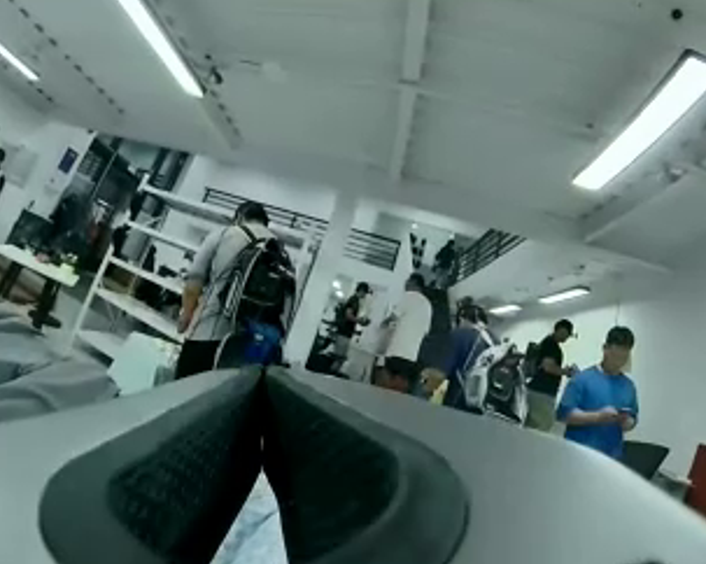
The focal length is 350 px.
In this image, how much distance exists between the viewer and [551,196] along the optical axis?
3.168 meters

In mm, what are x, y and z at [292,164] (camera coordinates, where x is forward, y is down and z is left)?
(3761, -1321, 660)

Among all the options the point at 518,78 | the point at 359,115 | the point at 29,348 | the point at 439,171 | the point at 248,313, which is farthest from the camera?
the point at 439,171

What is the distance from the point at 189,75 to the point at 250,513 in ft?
8.779

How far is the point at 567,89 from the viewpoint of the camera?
1.883 m

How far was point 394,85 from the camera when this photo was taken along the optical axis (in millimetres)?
2077

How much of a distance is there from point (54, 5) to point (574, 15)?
4071mm

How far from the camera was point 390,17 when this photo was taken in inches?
66.47

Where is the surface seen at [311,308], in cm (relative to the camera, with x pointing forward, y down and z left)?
(353.8, 27.3, 40.9)

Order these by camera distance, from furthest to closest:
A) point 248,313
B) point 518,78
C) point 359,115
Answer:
point 359,115 → point 518,78 → point 248,313

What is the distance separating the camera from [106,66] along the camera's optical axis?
8.818 feet

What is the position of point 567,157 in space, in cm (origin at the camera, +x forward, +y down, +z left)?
(253.9, -88.1, -172.0)

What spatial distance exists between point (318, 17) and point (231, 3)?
2.015 feet

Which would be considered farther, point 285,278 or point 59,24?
point 59,24

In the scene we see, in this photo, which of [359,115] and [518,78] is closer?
[518,78]

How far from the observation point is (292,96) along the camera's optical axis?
8.886 ft

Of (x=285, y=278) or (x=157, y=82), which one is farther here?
(x=157, y=82)

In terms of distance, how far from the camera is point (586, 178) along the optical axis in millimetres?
2047

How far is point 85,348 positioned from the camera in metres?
2.999

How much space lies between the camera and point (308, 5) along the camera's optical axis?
169.1 centimetres

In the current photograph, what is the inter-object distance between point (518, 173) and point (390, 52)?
5.378 feet

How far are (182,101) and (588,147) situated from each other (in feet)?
12.571

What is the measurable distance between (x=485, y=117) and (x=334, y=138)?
148.1 cm
